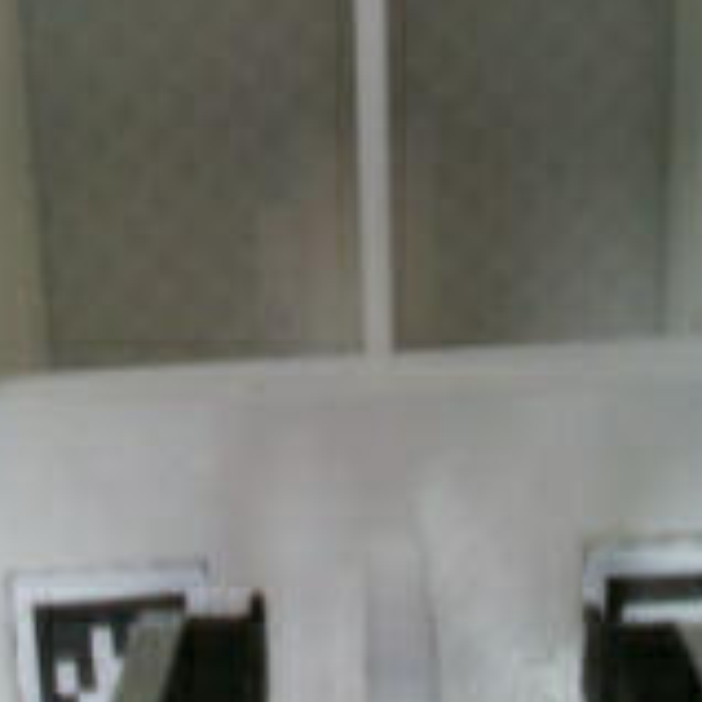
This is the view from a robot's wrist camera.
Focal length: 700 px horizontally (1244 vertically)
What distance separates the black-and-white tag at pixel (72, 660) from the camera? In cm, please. 8.4
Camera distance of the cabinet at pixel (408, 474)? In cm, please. 8.9
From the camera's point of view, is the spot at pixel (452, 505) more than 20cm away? No
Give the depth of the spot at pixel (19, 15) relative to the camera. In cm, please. 13.2
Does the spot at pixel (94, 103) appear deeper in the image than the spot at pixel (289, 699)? Yes
